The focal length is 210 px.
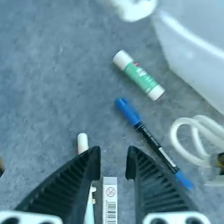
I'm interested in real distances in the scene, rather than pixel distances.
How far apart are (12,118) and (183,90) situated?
227 mm

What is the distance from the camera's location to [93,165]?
0.380ft

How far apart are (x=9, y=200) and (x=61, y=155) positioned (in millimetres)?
71

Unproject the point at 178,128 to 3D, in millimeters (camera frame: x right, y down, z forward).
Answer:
(87, 22, 276)

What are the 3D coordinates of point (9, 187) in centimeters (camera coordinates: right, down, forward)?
(-11.3, 8.2, 23.4)

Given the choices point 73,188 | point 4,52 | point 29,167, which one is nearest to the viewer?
point 73,188

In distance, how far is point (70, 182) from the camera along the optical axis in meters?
0.095

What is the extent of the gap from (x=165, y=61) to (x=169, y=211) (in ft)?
0.852

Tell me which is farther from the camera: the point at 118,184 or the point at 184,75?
the point at 184,75

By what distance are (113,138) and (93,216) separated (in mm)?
90

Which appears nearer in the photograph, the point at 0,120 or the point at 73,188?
the point at 73,188

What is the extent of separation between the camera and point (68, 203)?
0.084 meters

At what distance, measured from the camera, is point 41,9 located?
31.3 cm

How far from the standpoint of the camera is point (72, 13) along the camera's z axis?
1.041 feet

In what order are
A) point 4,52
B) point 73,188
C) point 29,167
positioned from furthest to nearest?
point 4,52, point 29,167, point 73,188

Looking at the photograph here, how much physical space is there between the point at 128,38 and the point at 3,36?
0.575ft

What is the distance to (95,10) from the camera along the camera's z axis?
1.059 ft

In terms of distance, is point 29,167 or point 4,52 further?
point 4,52

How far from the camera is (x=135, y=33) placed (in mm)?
318

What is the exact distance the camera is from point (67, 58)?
0.292 metres

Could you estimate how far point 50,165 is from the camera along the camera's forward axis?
0.807 feet

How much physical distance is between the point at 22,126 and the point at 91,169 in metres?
0.175

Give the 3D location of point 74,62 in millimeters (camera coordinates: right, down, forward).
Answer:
(-52, -68, 291)
